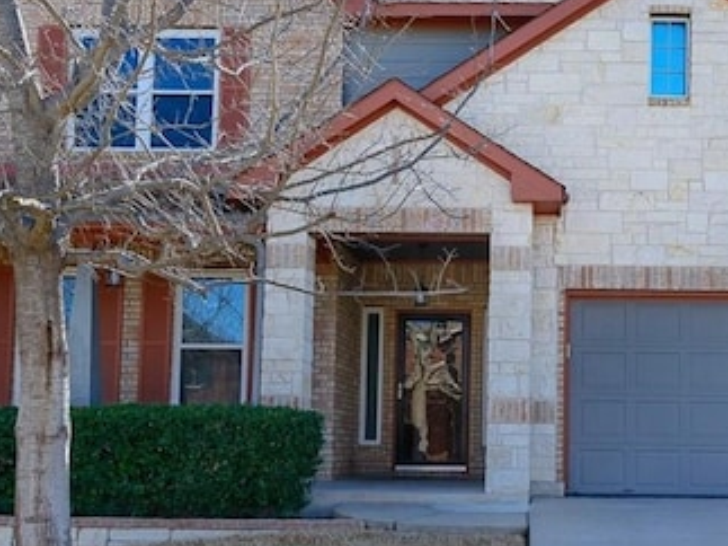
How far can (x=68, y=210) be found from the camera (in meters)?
8.30

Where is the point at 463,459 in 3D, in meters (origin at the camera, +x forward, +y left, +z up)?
(17.57, -1.27, -2.38)

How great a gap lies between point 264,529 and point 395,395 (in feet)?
18.9

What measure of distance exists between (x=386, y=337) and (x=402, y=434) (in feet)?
4.11

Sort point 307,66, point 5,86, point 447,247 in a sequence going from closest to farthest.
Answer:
point 5,86, point 307,66, point 447,247

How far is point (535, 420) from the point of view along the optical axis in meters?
14.1

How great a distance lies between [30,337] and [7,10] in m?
2.06

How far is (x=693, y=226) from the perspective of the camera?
14271 millimetres

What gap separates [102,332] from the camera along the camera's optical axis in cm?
1623

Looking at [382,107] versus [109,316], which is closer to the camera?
[382,107]

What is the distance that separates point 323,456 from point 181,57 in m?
7.30

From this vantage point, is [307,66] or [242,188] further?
[307,66]

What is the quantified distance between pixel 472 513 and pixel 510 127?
4.20m

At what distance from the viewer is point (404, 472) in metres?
17.3

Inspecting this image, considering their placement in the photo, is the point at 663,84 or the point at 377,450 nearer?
the point at 663,84

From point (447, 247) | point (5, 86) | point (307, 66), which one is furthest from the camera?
point (447, 247)

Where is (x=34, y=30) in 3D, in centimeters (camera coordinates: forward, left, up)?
(1557, 364, 269)

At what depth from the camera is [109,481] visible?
12.5m

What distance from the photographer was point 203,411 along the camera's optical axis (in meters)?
12.5

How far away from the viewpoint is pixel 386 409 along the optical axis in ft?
57.5

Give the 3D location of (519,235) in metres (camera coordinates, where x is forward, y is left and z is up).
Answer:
(13.75, -1.56, 0.37)

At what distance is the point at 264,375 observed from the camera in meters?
13.8

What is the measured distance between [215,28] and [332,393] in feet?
14.1
